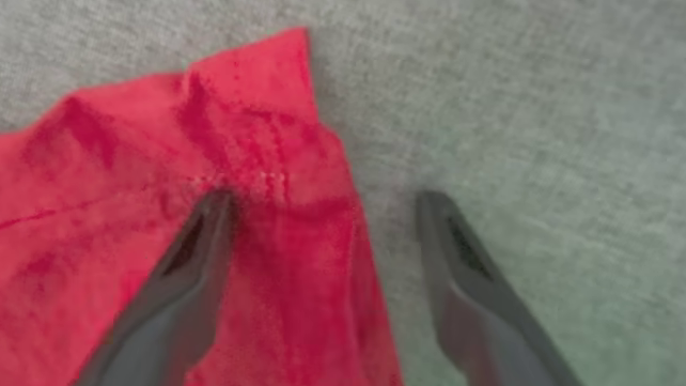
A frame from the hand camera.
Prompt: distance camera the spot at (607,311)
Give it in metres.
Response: It's about 0.093 m away.

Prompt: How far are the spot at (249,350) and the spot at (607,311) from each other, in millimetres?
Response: Around 64 mm.

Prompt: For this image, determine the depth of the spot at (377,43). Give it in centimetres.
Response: About 8.6 cm from the camera.

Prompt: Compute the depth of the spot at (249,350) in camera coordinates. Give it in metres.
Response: It's about 0.097 m away.

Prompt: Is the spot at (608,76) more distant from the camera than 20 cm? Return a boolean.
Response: false

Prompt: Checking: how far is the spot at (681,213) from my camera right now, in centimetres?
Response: It's roughly 9.0 cm from the lens.

